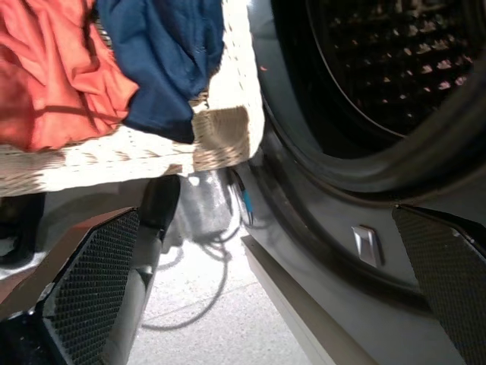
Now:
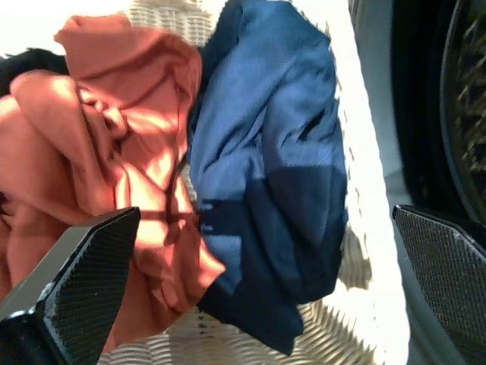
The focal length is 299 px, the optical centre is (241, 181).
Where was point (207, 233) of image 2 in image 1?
[121, 61]
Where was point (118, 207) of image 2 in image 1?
[46, 37]
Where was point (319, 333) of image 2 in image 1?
[213, 132]
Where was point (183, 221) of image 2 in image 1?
[101, 54]
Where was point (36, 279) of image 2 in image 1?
on the gripper
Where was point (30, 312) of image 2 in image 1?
on the gripper
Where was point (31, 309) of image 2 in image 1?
on the gripper
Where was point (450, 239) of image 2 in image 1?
on the gripper
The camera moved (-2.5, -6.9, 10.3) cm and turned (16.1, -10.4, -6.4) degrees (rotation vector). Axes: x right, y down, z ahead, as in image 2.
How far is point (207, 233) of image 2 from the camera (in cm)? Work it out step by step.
Match in image 1: (121, 61)
Lens distortion: small
With the camera's turn undone = (121, 61) rotated by (-16.1, 10.4, 6.4) degrees = (194, 146)
Shift in y = 146 - 233 = -87 px
Pixels from centre = 146 - 181 = -35 px
Depth = (focal length · move down - pixels from centre · move ahead) / shift = (299 · (-6.9) - (-35) · 10.3) / (-87) = (-2063.1 - (-360.5)) / (-87) = -1702.6 / (-87) = 19.6 cm
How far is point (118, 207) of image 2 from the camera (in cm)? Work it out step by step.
Match in image 1: (46, 37)
Lens distortion: small
With the camera's turn undone = (46, 37) rotated by (-16.1, 10.4, 6.4) degrees = (139, 124)
Shift in y = 124 - 207 = -83 px
Pixels from centre = 124 - 181 = -57 px
Depth = (focal length · move down - pixels from centre · move ahead) / shift = (299 · (-6.9) - (-57) · 10.3) / (-83) = (-2063.1 - (-587.1)) / (-83) = -1476 / (-83) = 17.8 cm
